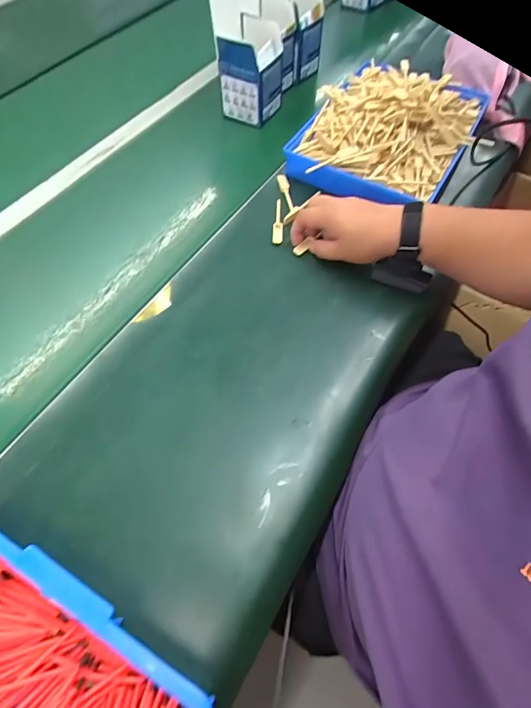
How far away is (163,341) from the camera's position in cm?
46.5

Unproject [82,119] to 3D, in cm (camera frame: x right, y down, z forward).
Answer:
(-60.3, -77.1, 128.4)

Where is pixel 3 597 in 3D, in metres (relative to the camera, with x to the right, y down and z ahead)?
(-0.211, 0.197, 0.315)

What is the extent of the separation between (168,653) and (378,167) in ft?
2.04

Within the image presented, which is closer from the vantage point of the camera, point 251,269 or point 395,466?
point 395,466

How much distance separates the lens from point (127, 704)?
283 millimetres

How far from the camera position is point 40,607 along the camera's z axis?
1.024ft

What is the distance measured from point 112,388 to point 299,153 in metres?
0.43

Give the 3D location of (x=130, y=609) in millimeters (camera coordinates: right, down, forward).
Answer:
(-120, 228, 349)

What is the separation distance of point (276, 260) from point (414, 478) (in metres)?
0.33

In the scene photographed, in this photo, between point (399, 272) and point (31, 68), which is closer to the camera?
point (399, 272)

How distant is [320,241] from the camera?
514mm

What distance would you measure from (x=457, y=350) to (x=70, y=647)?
59.8 centimetres

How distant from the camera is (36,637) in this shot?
306 millimetres

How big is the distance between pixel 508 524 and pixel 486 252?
30.8 cm

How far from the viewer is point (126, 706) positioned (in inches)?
11.12

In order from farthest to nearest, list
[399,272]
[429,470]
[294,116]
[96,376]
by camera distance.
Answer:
[294,116] → [399,272] → [96,376] → [429,470]

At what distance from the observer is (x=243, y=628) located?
0.33 meters

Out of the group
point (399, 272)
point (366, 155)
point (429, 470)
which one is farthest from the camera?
point (366, 155)

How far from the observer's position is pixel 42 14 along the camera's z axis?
2.830 feet

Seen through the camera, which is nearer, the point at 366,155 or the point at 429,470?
the point at 429,470

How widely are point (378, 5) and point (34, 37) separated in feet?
2.99

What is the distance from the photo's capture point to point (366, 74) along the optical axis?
2.328 ft
